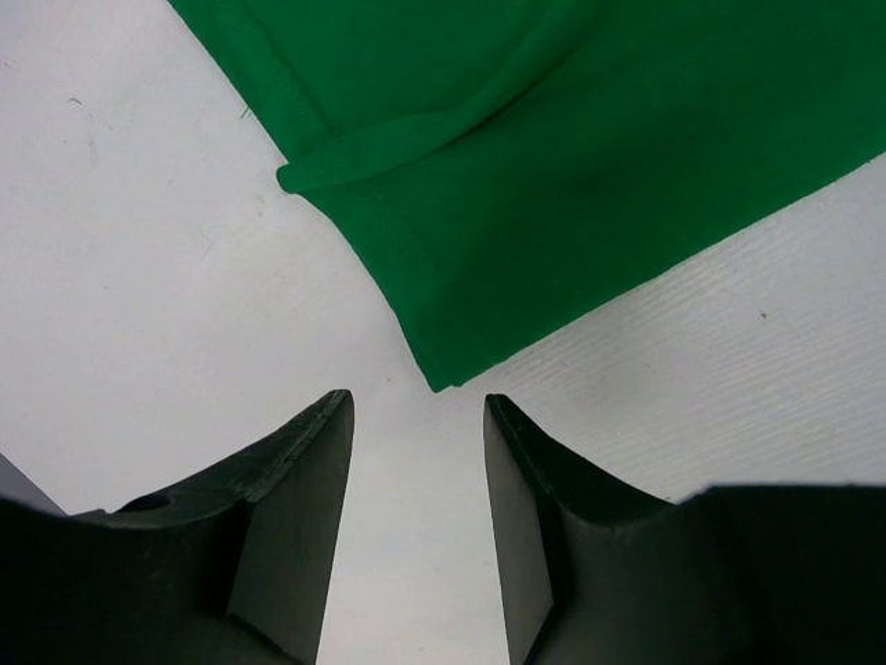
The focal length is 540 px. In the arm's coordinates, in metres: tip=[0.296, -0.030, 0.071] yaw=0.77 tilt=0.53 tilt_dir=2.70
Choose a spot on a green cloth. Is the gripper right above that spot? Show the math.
Green cloth: at (518, 158)
Going straight down, the gripper lands at: (452, 332)
Error right in the image ≈ 0.021 m
Error up in the image ≈ 0.062 m
Image right, in the arm's axes = (cos(yaw), sin(yaw)) = (cos(0.77), sin(0.77)) = (0.718, 0.696)
Image up, in the arm's axes = (-sin(yaw), cos(yaw)) = (-0.696, 0.718)
Move = error right * image right + error up * image up = 0.021 * (0.718, 0.696) + 0.062 * (-0.696, 0.718) = (-0.028, 0.059) m
New position = tip + move = (0.296, -0.030) + (-0.028, 0.059) = (0.268, 0.029) m
Length of the move = sqrt((-0.028)^2 + 0.059^2) = 0.065 m
Lined up (within 0.02 m)? 0.065 >= 0.02, so no
